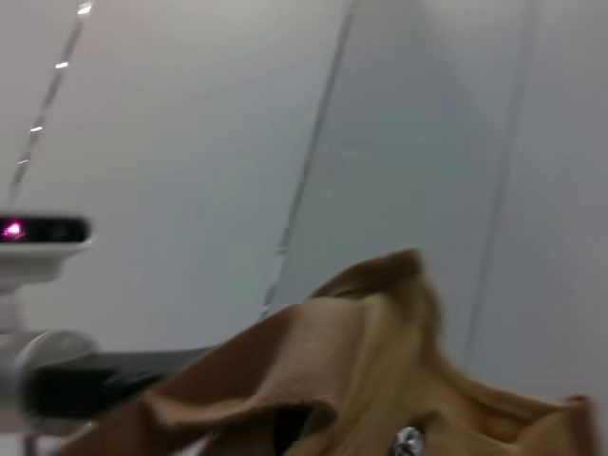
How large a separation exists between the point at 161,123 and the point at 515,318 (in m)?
0.588

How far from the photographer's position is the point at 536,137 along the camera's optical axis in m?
0.704

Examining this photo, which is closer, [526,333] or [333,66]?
[526,333]

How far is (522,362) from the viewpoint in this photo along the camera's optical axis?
622mm

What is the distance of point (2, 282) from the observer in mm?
326

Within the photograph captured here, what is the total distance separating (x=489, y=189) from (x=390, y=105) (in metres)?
0.255

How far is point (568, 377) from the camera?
1.909ft

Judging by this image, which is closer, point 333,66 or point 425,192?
point 425,192

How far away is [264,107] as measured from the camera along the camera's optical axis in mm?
989

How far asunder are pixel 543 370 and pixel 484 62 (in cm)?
42.8

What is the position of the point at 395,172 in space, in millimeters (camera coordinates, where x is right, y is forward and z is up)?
(126, 851, 84)

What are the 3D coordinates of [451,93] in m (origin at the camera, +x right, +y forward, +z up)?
(0.201, 0.825, 0.194)

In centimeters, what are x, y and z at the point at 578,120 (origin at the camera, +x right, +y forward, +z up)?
(30.6, 66.4, 12.5)

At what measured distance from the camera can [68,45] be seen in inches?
32.91

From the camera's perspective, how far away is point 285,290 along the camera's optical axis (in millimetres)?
950

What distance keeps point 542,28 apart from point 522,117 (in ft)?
0.418

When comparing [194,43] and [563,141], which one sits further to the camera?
[194,43]

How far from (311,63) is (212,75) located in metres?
0.194

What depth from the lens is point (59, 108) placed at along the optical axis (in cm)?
82.5

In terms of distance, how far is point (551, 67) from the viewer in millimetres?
723
